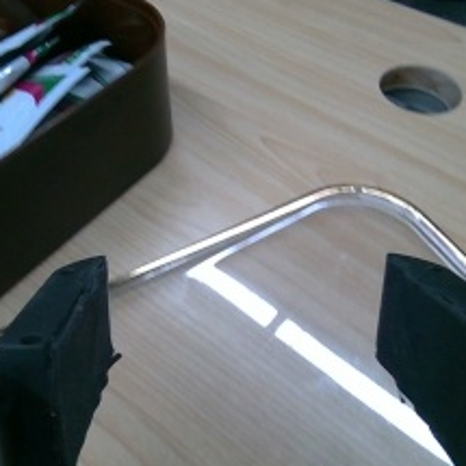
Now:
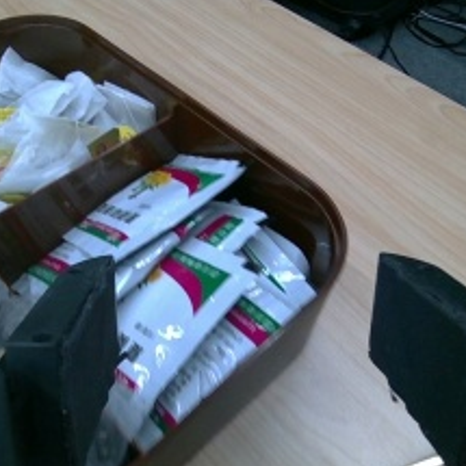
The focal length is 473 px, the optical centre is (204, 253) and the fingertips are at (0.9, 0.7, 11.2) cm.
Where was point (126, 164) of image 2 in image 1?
out of view
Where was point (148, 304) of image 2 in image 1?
[2, 113]
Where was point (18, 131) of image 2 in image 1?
out of view
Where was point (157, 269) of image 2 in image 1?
[11, 89]
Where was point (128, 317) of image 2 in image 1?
out of view
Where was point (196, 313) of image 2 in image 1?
[37, 105]
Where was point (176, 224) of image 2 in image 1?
[21, 45]
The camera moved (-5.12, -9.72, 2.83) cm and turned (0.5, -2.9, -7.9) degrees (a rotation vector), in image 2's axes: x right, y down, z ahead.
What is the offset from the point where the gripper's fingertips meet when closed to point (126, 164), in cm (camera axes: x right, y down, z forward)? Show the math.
Match in image 1: out of view, so can't triangulate
Depth ≈ 24.8 cm
Right of the camera = (x - centre x) × depth / focal length = (126 - 204) × 24.8 / 473 = -4.1 cm
Down from the camera = (y - centre y) × depth / focal length = (164 - 253) × 24.8 / 473 = -4.7 cm
From the fingertips = (right, down, depth) - fingertips = (-4.1, -4.7, 24.8) - (0.9, 0.7, 11.2) = (-5.0, -5.4, 13.6) cm
Between the fingers? no
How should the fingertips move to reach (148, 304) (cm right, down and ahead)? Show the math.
Match in image 1: (2, 113)
Lens distortion: small
Without the rotation = (2, 113) rotated by (-0.5, 2.9, 7.9) degrees = (50, 96)
Shift in y = 96 - 304 = -208 px
Pixels from centre = 96 - 253 = -157 px
Depth = (focal length × move down - pixels from centre × move ahead) / shift = (473 × (-9.72) - (-157) × 2.83) / (-208) = (-4597.56 - (-444.31)) / (-208) = -4153.25 / (-208) = 20.0 cm
Right of the camera = (x - centre x) × depth / focal length = (148 - 204) × 20.0 / 473 = -2.4 cm
Down from the camera = (y - centre y) × depth / focal length = (304 - 253) × 20.0 / 473 = 2.2 cm
From the fingertips = (right, down, depth) - fingertips = (-2.4, 2.2, 20.0) - (0.9, 0.7, 11.2) = (-3.3, 1.5, 8.8) cm
Between the fingers? no
